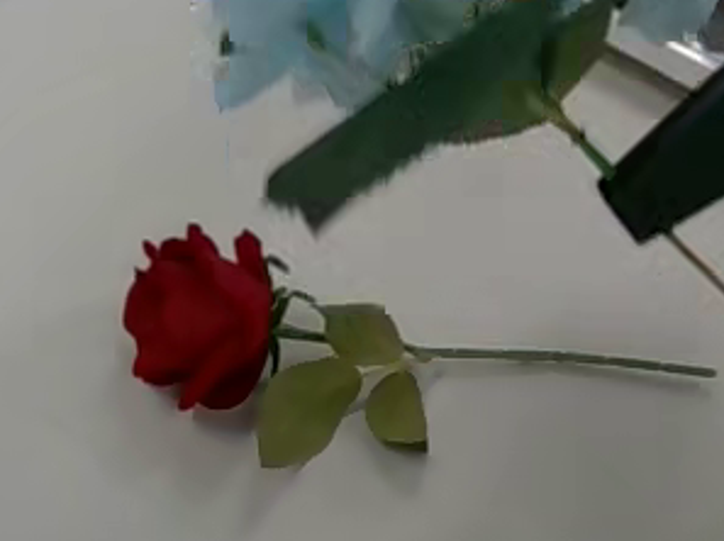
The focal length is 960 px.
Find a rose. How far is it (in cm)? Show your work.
Location: (198, 310)
Endpoints: (191, 409), (214, 242)
Size in the image = √((214 − 191)² + (409 − 242)²) = 169 px
Real size ≈ 7.8 cm
Depth = focal length × real size ÷ size in the image = 960 × 7.8 ÷ 169 = 44.3 cm
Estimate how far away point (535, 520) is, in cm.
46.0
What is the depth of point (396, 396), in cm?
47.2
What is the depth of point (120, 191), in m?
0.534
